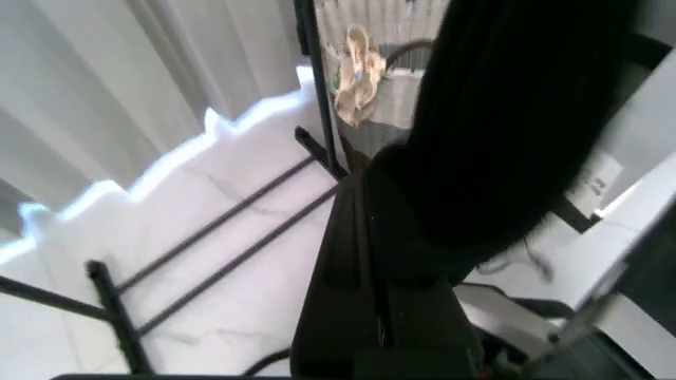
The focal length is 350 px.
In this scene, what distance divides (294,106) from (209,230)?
0.537 meters

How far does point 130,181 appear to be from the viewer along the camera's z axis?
109.9 centimetres

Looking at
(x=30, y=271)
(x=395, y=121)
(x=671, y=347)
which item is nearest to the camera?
(x=671, y=347)

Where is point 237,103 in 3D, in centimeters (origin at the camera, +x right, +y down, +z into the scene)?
(-33.8, -30.9, 117.9)

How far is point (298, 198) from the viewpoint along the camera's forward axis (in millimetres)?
1056

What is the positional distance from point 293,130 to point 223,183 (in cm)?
29.8

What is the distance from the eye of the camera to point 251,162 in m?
1.135

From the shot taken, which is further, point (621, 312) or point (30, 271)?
point (30, 271)

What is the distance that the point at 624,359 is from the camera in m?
0.333

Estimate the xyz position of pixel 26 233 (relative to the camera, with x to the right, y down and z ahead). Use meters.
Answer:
(-0.928, 0.121, 1.019)

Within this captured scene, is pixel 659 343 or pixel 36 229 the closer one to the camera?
pixel 659 343

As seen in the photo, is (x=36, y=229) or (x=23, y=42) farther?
(x=36, y=229)

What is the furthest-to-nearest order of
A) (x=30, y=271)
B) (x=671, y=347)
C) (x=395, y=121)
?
1. (x=30, y=271)
2. (x=395, y=121)
3. (x=671, y=347)

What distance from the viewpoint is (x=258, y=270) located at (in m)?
0.942

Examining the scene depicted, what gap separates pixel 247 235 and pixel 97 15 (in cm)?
65.7

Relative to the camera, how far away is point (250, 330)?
85.9 cm

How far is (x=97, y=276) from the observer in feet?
3.044

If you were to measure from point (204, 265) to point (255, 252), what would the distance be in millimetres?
145

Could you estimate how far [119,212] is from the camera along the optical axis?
105.1 cm

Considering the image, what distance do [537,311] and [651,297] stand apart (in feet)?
0.927

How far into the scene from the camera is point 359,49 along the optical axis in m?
0.587

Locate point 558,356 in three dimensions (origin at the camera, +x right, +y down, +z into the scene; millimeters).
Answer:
(225, 165, 341)

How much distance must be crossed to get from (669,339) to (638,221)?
0.803 meters
